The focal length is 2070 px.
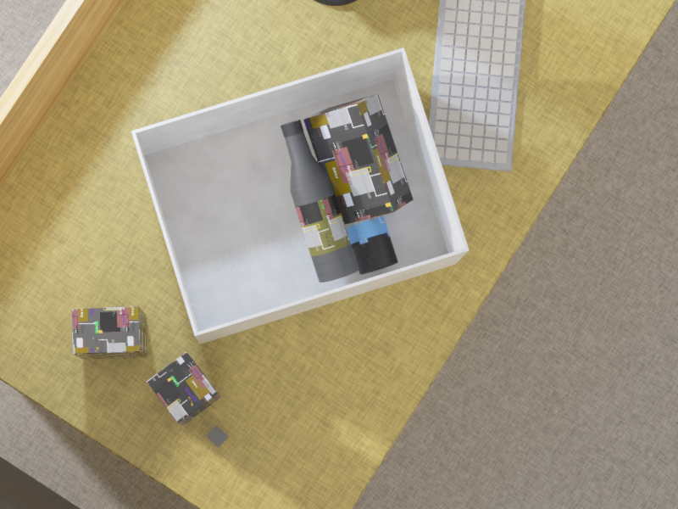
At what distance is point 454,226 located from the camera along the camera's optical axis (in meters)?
2.93

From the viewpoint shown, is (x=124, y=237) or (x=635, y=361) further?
(x=635, y=361)

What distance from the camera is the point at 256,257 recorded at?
3095 millimetres

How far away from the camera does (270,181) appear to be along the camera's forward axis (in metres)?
3.11

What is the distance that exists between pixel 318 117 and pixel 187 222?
28.4 centimetres

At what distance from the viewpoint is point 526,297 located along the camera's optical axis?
4027mm

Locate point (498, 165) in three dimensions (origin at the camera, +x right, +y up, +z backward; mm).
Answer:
(240, 134, -3109)

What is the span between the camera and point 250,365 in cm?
308.3

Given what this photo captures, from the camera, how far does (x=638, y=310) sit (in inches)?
158.75

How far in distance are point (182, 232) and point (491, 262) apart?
0.47m

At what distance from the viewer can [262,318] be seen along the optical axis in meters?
2.94

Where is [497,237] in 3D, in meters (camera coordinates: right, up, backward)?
(0.239, 0.025, -3.113)

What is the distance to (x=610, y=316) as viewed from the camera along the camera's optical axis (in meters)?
4.03

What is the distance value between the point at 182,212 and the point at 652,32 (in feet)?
2.51

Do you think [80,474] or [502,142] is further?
[80,474]

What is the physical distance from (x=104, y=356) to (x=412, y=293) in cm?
46.8
